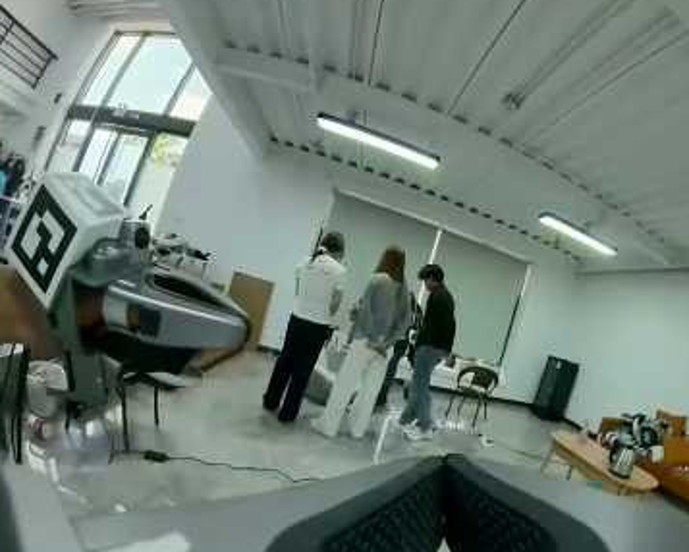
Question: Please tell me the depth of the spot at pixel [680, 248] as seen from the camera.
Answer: Approx. 205.3 cm.

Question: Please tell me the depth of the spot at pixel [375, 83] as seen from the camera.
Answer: Approx. 236.8 cm.

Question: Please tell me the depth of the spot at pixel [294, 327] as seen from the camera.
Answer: Approx. 235.6 cm.

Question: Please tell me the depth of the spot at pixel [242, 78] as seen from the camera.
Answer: Approx. 293.6 cm.

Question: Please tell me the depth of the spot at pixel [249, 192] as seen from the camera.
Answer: Approx. 451.3 cm.

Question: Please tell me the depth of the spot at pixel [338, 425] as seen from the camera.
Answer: Approx. 225.5 cm.

